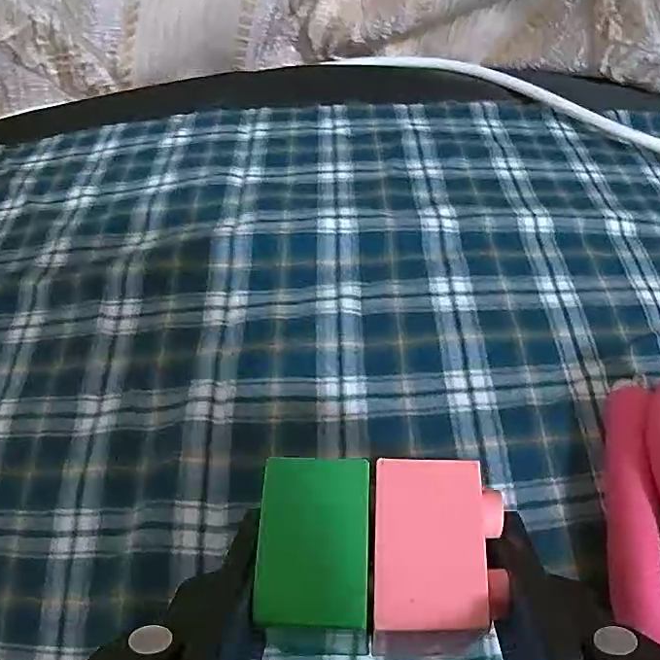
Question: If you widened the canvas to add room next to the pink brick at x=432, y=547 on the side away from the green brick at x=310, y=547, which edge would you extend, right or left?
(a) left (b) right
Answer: b

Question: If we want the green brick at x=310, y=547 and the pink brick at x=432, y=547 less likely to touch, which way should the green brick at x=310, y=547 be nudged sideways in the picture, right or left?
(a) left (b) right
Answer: a

